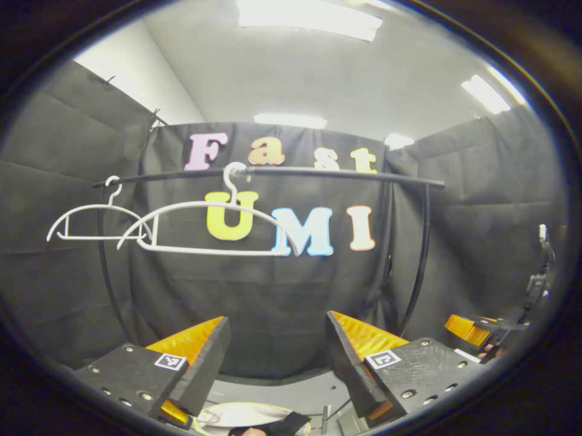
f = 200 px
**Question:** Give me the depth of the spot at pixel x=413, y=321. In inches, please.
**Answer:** 29.8 in

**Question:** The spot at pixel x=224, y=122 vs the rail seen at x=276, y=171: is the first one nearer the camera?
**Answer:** No

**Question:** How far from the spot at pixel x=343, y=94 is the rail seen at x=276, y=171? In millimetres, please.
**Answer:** 2997 mm

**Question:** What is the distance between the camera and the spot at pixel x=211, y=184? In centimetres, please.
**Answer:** 117.1 cm

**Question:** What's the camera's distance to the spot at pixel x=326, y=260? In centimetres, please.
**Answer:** 109.3 cm

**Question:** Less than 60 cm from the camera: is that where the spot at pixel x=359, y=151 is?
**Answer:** No

